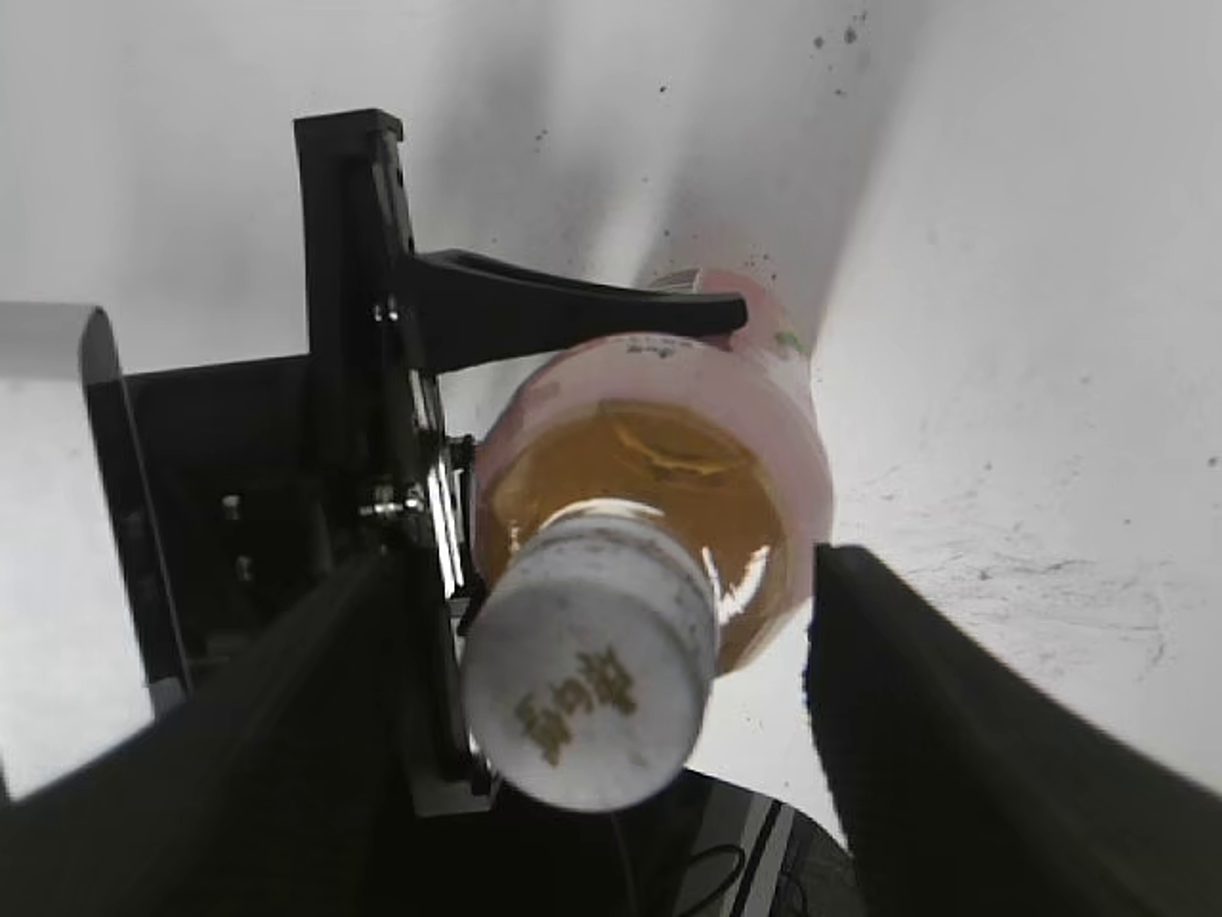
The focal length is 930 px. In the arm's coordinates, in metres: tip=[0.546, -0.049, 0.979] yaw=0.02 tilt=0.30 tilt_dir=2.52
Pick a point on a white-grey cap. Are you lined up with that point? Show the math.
White-grey cap: pixel (592, 644)
Going straight down, the gripper lands at: (606, 619)
Offset right in the picture ≈ 0.004 m
Offset up in the picture ≈ 0.008 m (measured in the arm's xy plane; from this camera angle, the point appears below the landing spot)
Picture right, in the arm's axes = (cos(yaw), sin(yaw)) = (cos(0.02), sin(0.02)) = (1.000, 0.020)
Picture up, in the arm's axes = (-sin(yaw), cos(yaw)) = (-0.020, 1.000)
Move = offset right × picture right + offset up × picture up = 0.004 × (1.000, 0.020) + 0.008 × (-0.020, 1.000) = (0.004, 0.008) m
New position = tip + move = (0.546, -0.049) + (0.004, 0.008) = (0.550, -0.041) m
Length of the move = √(0.004² + 0.008²) = 0.009 m
Lined up (within 0.02 m)? 0.009 < 0.02, so yes
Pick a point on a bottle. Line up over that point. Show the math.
Bottle: pixel (655, 478)
Going straight down, the gripper lands at: (606, 619)
Offset right in the picture ≈ 0.004 m
Offset up in the picture ≈ 0.015 m
Picture right, in the arm's axes = (cos(yaw), sin(yaw)) = (cos(0.02), sin(0.02)) = (1.000, 0.020)
Picture up, in the arm's axes = (-sin(yaw), cos(yaw)) = (-0.020, 1.000)
Move = offset right × picture right + offset up × picture up = 0.004 × (1.000, 0.020) + 0.015 × (-0.020, 1.000) = (0.004, 0.015) m
New position = tip + move = (0.546, -0.049) + (0.004, 0.015) = (0.550, -0.034) m
Length of the move = √(0.004² + 0.015²) = 0.016 m
Lined up to begin with (within 0.02 m)? 0.016 < 0.02, so yes
